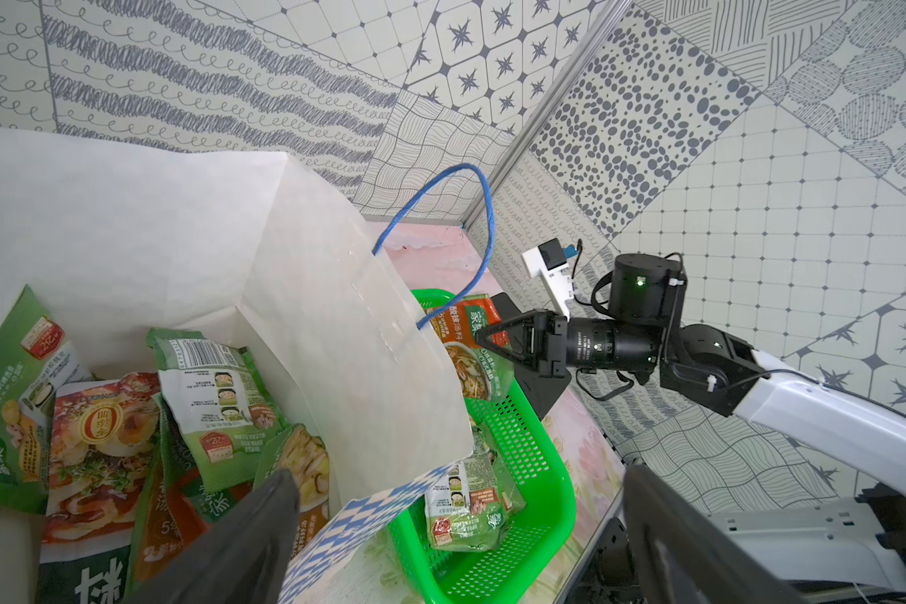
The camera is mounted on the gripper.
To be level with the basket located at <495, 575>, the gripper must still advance 14.1 cm.
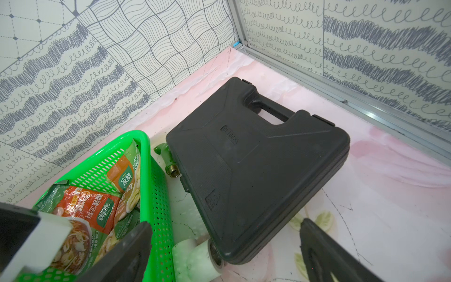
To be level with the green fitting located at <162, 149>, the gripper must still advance 24.6 cm.
